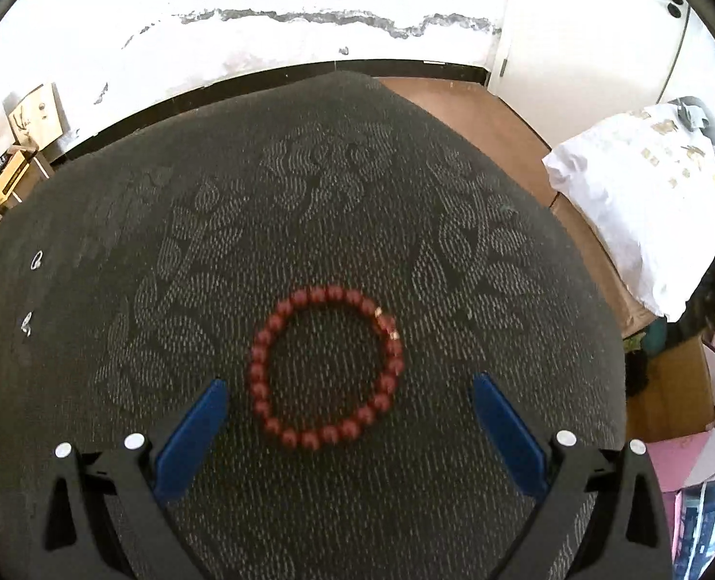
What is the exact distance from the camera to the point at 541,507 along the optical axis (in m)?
0.041

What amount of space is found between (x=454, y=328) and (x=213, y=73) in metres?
1.465

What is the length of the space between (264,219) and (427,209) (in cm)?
8.6

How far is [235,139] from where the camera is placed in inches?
7.38

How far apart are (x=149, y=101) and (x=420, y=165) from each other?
1.522 metres

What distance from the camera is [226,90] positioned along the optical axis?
1042 millimetres

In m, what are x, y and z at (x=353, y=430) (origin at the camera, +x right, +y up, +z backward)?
(-0.001, -0.050, -0.097)

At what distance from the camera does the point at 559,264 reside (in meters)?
0.139

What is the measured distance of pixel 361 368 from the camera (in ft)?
0.368

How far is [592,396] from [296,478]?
0.137m

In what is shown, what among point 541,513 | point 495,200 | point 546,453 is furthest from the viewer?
point 495,200

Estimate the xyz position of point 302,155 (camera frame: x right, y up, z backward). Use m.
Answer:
(-0.035, 0.087, -0.174)

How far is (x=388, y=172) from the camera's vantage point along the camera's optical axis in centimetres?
16.7

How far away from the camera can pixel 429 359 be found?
11.4 cm

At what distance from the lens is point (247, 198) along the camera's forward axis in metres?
0.156

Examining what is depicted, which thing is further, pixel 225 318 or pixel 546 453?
pixel 225 318
